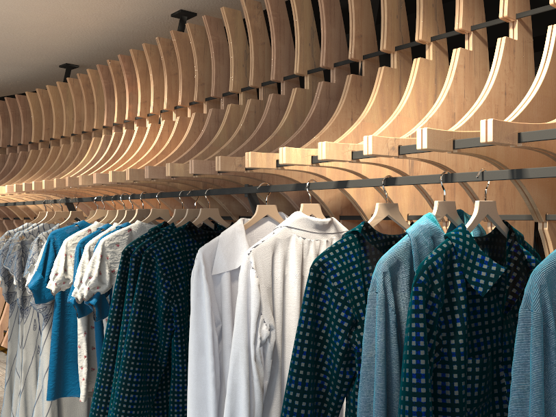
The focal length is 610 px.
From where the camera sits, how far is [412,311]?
1402 mm

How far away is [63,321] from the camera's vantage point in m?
3.14

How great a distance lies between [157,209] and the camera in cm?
284

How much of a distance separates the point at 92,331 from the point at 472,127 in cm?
215

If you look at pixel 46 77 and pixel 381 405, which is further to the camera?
pixel 46 77

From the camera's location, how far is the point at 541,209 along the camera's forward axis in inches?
79.1

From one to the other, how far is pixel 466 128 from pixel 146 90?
9.29 ft

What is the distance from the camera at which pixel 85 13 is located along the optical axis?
430 centimetres

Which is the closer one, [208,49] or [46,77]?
[208,49]

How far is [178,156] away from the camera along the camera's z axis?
3.65 meters

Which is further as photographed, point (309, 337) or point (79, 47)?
point (79, 47)

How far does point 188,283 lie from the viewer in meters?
2.47

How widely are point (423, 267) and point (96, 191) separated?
2.89m

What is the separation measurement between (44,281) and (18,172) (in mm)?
3096

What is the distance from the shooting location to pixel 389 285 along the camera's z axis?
1504mm

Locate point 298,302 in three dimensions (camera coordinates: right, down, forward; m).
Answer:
(0.07, 0.32, 2.04)

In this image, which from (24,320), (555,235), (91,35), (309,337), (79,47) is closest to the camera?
(309,337)

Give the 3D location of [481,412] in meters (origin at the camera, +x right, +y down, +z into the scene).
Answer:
(0.51, 0.51, 1.53)

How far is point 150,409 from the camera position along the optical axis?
2513mm

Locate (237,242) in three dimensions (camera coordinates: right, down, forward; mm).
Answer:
(-143, 120, 2162)

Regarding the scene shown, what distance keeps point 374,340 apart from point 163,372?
1.27 metres

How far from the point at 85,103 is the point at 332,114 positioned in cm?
279

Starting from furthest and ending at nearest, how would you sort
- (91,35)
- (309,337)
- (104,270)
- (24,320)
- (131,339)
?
(91,35)
(24,320)
(104,270)
(131,339)
(309,337)
